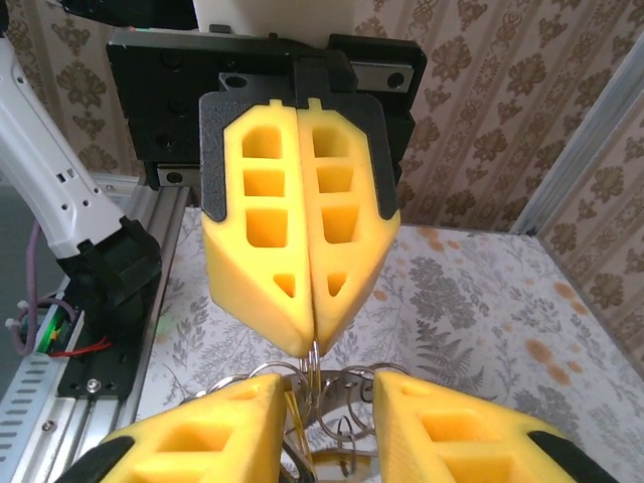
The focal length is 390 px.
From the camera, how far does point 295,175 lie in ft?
0.329

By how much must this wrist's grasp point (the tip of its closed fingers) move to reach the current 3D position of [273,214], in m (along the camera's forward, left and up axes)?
(0.004, 0.014, 0.042)

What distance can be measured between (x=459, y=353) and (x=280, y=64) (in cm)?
52.8

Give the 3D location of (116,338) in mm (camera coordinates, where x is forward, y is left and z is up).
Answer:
(458, 245, -114)

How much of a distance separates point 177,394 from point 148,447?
422 mm

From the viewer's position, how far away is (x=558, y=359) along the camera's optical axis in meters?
0.586

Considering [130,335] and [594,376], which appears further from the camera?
[594,376]

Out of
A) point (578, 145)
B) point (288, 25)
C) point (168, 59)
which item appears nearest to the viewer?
point (168, 59)

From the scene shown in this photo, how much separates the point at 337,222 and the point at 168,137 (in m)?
0.071

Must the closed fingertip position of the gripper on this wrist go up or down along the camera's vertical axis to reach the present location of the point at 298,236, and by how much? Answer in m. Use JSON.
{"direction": "up", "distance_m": 0.037}

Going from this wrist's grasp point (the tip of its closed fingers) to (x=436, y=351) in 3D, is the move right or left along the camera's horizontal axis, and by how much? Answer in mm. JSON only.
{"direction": "right", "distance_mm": 156}

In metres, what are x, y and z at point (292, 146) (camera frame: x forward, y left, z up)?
(0.103, 0.009, 0.025)

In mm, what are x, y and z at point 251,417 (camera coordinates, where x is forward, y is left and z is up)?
(70, 13, -32)

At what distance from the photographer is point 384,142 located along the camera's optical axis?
11.1 cm

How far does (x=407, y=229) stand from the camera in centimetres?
75.3

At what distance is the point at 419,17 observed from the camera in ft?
1.913

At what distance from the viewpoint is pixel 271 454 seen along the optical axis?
7.6 centimetres

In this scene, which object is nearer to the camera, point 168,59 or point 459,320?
point 168,59

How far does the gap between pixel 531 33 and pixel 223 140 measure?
69.6cm

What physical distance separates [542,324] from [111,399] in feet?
2.053

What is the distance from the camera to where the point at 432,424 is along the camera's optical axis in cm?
7.2

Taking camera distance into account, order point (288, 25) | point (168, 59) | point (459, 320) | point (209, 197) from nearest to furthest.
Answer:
point (209, 197)
point (168, 59)
point (288, 25)
point (459, 320)

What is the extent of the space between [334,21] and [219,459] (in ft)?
0.451

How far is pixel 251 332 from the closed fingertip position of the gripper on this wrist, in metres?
0.443

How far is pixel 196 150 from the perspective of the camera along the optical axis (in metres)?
0.140

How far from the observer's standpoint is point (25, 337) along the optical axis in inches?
17.63

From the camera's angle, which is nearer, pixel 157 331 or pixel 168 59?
pixel 168 59
